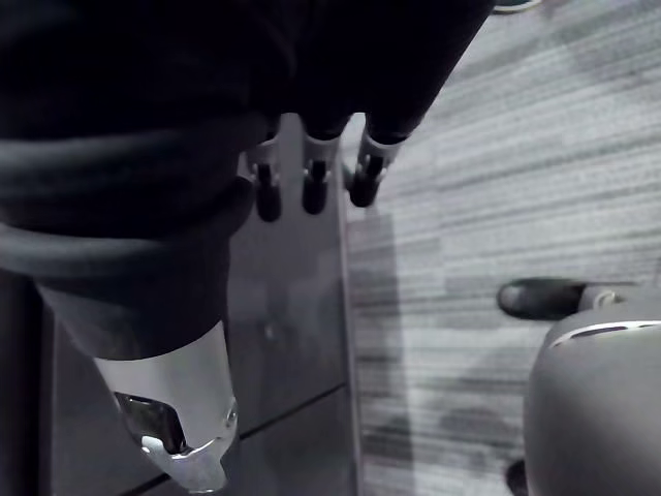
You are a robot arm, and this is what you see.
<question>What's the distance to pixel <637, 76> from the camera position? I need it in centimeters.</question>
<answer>About 45.3 centimeters</answer>
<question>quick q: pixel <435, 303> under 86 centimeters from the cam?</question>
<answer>Yep</answer>
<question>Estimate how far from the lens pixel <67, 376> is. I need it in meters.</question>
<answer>About 0.165 meters</answer>
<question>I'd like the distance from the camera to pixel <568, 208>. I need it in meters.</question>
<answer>About 0.490 meters</answer>
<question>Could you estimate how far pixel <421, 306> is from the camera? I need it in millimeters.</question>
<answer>About 577 millimeters</answer>
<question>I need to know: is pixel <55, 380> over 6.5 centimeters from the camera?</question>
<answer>Yep</answer>
